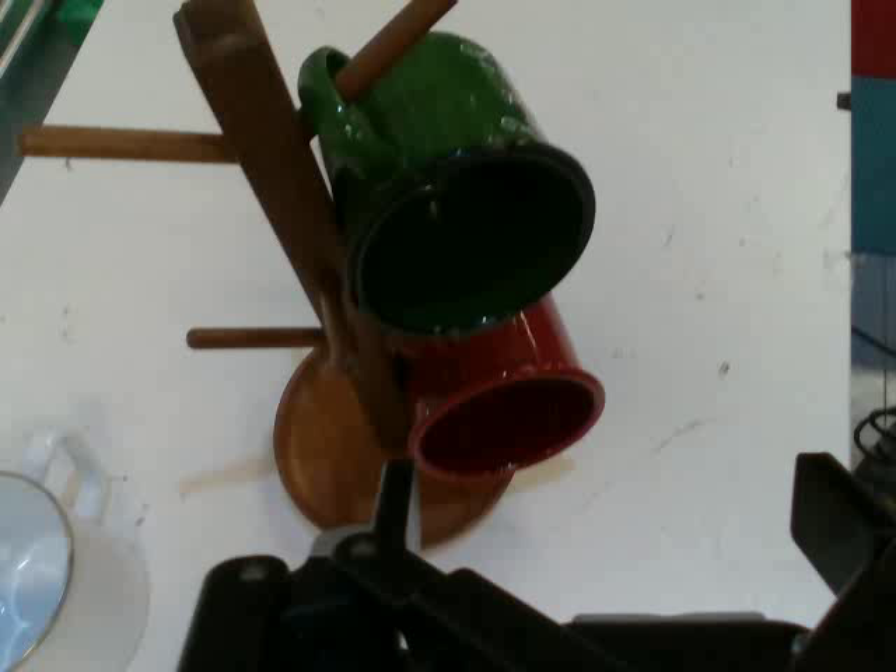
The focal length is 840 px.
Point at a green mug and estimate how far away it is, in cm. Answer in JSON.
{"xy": [465, 213], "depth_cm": 33.8}
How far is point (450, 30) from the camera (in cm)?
66.2
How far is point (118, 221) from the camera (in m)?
0.62
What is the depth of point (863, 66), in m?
0.88
